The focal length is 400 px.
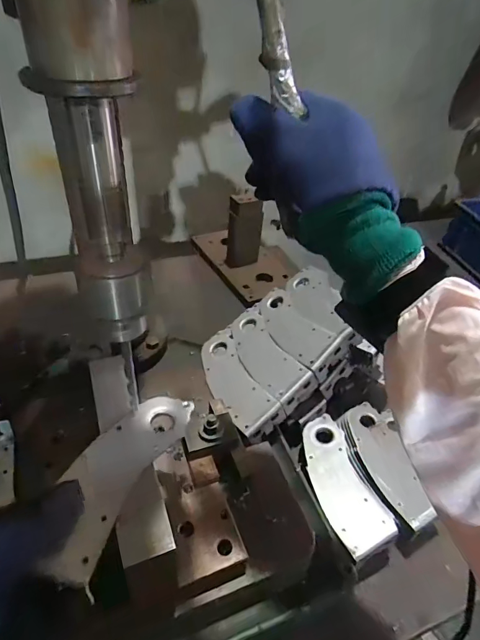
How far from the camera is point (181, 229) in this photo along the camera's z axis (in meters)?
1.301

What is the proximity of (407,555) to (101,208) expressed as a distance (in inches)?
20.24

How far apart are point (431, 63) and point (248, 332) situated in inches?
41.59

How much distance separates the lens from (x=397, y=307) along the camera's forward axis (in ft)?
0.853

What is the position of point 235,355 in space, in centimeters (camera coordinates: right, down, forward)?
(-0.7, 5.2, 59.8)

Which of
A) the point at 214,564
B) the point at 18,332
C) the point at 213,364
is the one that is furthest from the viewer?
the point at 18,332

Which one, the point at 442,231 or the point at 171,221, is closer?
the point at 442,231

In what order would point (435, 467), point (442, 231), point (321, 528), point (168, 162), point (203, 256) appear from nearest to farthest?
1. point (435, 467)
2. point (321, 528)
3. point (203, 256)
4. point (442, 231)
5. point (168, 162)

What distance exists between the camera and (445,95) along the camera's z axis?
50.04 inches

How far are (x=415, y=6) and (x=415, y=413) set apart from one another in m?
1.190

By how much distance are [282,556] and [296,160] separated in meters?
0.393

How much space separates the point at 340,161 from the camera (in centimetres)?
26.6

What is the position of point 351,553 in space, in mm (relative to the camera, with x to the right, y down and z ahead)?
(124, 260, 445)

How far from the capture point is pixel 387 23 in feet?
3.496

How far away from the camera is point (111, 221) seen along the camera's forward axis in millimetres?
256

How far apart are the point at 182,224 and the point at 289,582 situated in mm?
1080

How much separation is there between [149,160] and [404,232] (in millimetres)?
1058

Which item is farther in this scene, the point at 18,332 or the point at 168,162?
the point at 168,162

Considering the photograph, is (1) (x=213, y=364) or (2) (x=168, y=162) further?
(2) (x=168, y=162)

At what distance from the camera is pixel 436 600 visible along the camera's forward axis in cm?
46.3

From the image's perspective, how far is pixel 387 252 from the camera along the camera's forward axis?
25.2cm

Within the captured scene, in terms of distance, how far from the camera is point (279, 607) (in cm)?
41.2

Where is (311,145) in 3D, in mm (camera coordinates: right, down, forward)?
(45, -111, 254)
